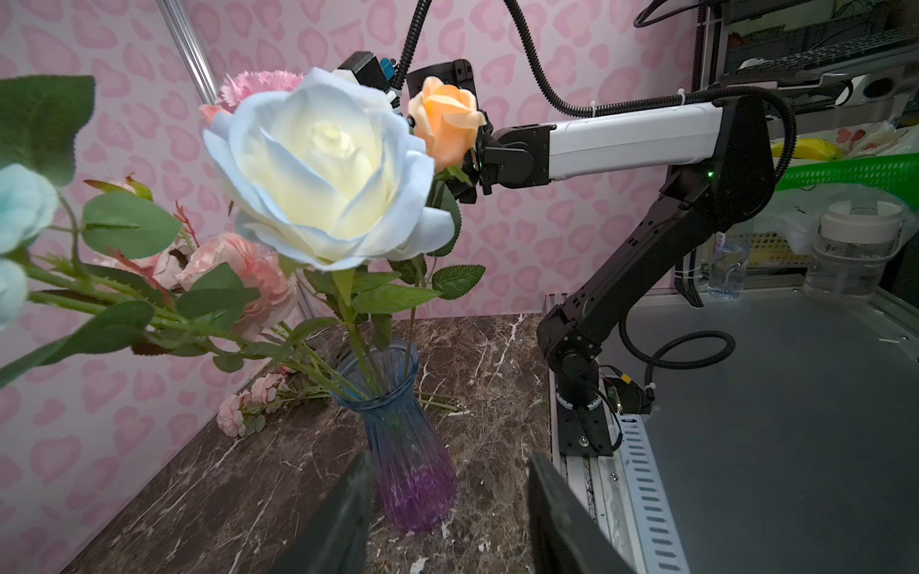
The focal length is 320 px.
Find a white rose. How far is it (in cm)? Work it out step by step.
Pixel: (323, 162)
Opposite edges: (241, 208), (422, 141)
Apparent size = √((422 − 241)² + (208 − 141)²) = 193 px
Physical size ≈ 6.6 cm
Distance = focal length × physical size / apparent size = 320 × 6.6 / 193 = 10.9 cm
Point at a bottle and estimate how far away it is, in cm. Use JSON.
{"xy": [729, 278], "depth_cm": 64.3}
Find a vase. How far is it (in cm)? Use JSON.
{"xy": [416, 475], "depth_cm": 38.4}
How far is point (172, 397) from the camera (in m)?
0.67
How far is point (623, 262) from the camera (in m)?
0.40
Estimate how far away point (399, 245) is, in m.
0.12
